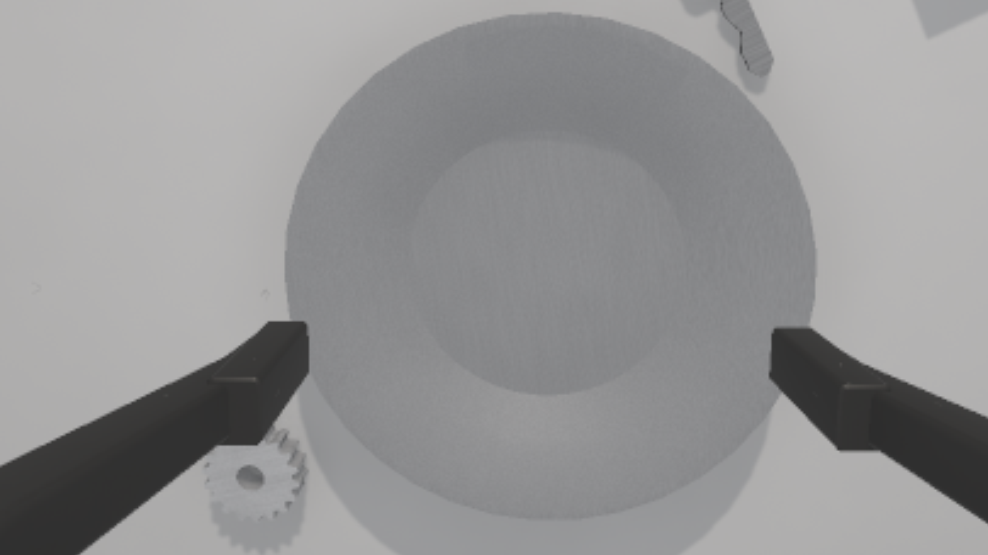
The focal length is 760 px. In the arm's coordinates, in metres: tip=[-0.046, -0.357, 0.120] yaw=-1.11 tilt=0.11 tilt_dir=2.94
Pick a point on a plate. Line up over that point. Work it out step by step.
Plate: at (548, 266)
Where the gripper would land: (542, 267)
Error right in the image ≈ 0.002 m
Error up in the image ≈ 0.000 m
Image right, in the arm's axes = (cos(yaw), sin(yaw)) = (cos(-1.11), sin(-1.11)) = (0.445, -0.896)
Image up, in the arm's axes = (-sin(yaw), cos(yaw)) = (0.896, 0.445)
Move = error right · image right + error up · image up = 0.002 · (0.445, -0.896) + 0.000 · (0.896, 0.445) = (0.001, -0.002) m
Goal = tip + move = (-0.046, -0.357) + (0.001, -0.002) = (-0.045, -0.359) m
Distance to move = √(0.001² + (-0.002)²) = 0.002 m
Already lined up (within 0.02 m)? 0.002 < 0.02, so yes
